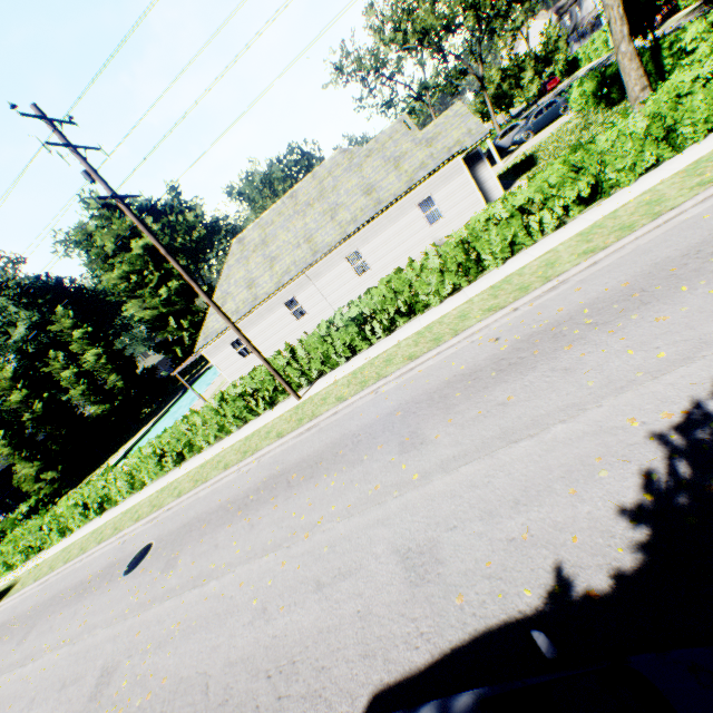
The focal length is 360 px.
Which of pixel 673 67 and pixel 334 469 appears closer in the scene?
pixel 334 469

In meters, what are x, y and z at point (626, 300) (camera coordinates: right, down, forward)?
(5.26, -1.10, 6.94)

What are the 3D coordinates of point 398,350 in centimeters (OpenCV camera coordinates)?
(138, -20, 1173)

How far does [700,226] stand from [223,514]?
44.6 ft

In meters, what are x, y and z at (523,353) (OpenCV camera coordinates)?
(3.57, -0.06, 7.65)

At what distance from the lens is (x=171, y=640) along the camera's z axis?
24.4 feet

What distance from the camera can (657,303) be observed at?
6.36m

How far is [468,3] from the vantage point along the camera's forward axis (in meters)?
29.0

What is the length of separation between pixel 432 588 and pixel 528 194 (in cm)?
1116

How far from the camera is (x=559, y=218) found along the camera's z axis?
36.8 feet

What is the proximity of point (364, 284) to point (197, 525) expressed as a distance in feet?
51.4

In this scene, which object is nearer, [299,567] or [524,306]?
[299,567]

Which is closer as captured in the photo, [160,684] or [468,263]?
[160,684]

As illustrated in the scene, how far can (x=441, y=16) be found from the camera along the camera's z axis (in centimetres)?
3073

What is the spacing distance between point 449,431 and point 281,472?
17.9ft

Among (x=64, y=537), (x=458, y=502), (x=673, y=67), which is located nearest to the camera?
(x=458, y=502)

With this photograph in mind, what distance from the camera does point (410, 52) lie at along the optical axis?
3372 centimetres

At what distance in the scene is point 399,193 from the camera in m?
19.5

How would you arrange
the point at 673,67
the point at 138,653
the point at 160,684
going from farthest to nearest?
the point at 673,67, the point at 138,653, the point at 160,684

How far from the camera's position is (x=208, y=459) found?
599 inches

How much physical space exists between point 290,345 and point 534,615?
1245 cm

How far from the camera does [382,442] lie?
8.30 meters

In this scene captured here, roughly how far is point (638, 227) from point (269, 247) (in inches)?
806
